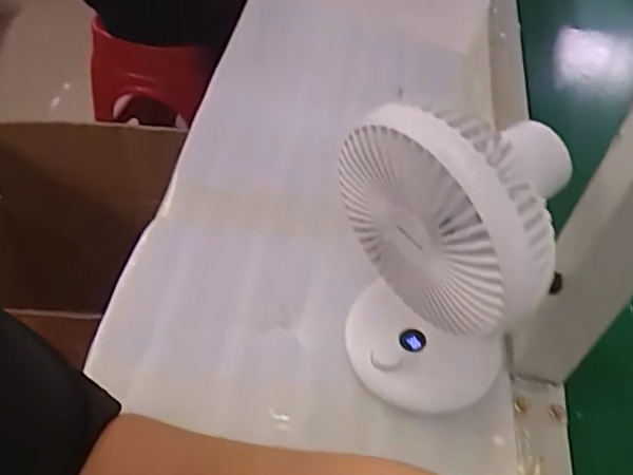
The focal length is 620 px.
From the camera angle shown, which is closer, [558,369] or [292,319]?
[558,369]

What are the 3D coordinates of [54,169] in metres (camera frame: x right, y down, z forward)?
(-0.450, -0.117, 1.058)

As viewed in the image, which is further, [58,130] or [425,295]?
[58,130]

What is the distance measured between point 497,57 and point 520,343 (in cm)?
49.8

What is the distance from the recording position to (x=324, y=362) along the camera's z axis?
46.0cm

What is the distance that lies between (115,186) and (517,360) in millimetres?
795

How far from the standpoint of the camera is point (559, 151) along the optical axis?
324 mm

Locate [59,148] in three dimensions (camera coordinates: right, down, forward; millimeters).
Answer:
(-436, -151, 1045)

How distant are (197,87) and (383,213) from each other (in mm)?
918

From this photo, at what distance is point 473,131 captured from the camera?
266 millimetres

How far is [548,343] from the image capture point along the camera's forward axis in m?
0.408

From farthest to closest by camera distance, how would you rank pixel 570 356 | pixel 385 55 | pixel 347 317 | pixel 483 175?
pixel 385 55, pixel 347 317, pixel 570 356, pixel 483 175

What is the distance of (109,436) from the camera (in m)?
0.291

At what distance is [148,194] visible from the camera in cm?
103.3

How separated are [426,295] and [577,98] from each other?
1214mm

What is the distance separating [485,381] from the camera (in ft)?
1.356

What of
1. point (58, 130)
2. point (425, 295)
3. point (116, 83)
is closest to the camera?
point (425, 295)

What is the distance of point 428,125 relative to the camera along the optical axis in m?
0.279

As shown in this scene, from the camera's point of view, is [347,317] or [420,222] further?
[347,317]

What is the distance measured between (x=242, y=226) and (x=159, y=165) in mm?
506

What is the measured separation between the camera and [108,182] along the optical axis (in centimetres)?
104.6

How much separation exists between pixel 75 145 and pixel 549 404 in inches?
34.32

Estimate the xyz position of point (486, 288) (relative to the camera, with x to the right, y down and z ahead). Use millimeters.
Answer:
(78, 23, 282)
